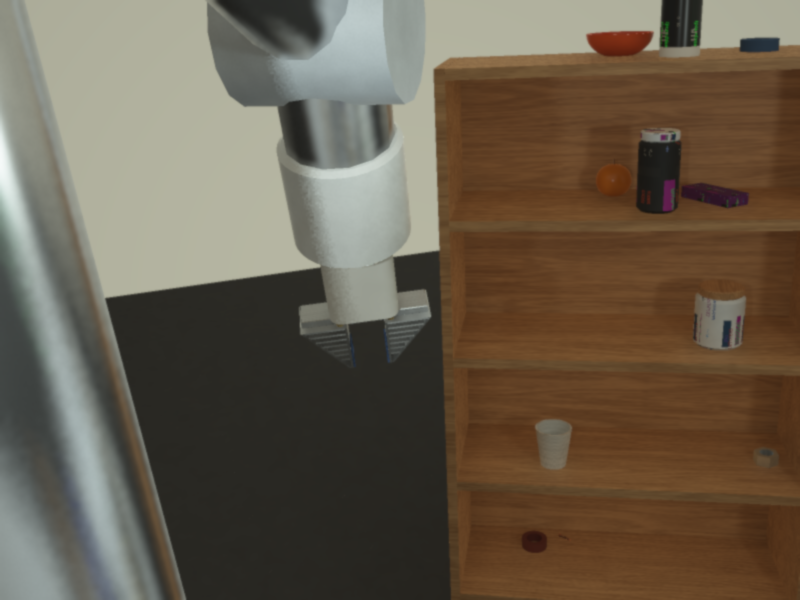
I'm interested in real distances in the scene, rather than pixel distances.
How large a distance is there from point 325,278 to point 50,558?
31.4 cm

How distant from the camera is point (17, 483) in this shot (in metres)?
0.26

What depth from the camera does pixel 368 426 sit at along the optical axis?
2.98m

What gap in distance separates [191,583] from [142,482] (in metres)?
2.08

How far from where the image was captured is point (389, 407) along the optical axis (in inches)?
122.23

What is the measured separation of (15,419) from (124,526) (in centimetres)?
5.6

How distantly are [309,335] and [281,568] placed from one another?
1794mm

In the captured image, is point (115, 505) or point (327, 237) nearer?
point (115, 505)

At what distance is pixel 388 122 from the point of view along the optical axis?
0.50 m

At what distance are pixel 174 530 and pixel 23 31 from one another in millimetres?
2379

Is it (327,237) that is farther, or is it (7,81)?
(327,237)

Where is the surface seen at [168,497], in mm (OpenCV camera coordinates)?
(-680, 580, 2606)

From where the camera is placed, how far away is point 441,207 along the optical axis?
57.81 inches

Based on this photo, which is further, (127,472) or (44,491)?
(127,472)

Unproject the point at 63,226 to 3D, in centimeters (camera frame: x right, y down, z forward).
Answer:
(-9.3, -2.0, 24.5)

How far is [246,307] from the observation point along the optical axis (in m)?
4.19

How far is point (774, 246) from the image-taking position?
64.34 inches

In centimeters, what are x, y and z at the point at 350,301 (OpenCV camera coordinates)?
(-3.2, 0.1, 57.6)

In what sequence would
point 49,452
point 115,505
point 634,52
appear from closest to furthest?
point 49,452 → point 115,505 → point 634,52

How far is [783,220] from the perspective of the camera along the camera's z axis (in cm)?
138.6

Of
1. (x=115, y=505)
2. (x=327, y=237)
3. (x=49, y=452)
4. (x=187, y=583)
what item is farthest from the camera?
(x=187, y=583)

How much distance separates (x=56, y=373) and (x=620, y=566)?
66.66 inches

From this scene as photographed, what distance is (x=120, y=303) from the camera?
433.6cm
